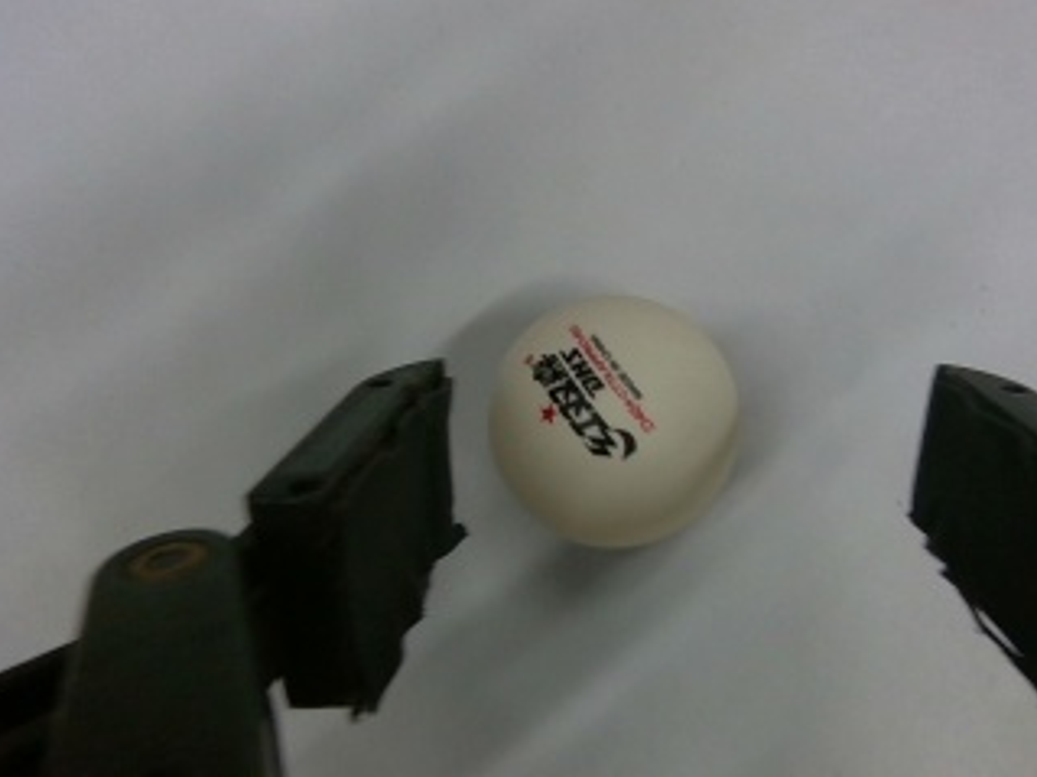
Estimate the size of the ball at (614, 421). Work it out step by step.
Physical size: about 3.6 cm
Opposite edges: (614, 297), (614, 547)
Apparent size = 547 - 297 = 250 px
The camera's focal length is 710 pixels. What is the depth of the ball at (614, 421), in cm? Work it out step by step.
Depth = focal length * physical size / apparent size = 710 * 3.6 / 250 = 10.2 cm
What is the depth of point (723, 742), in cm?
13.4
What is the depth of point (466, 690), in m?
0.131
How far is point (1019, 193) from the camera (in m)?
0.138
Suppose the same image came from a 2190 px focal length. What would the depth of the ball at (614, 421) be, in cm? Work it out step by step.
Depth = focal length * physical size / apparent size = 2190 * 3.6 / 250 = 31.5 cm
